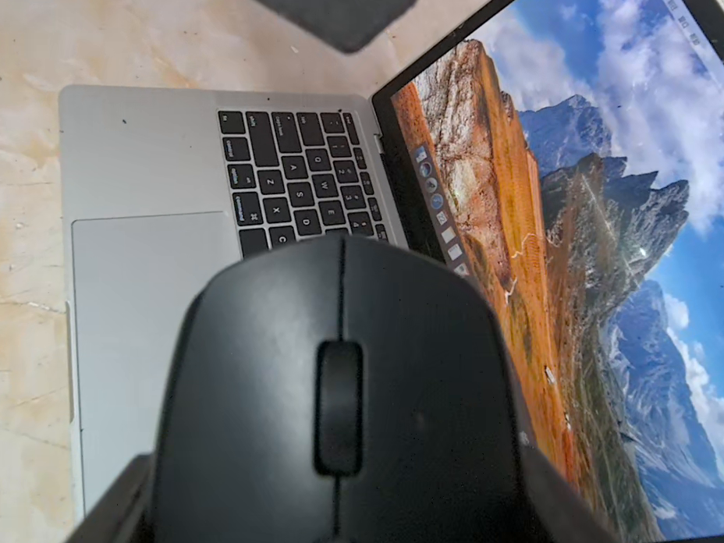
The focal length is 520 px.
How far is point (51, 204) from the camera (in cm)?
28.4
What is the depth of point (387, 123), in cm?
38.8
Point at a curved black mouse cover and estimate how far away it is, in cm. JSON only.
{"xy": [336, 479], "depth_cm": 7.2}
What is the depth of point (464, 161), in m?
0.339
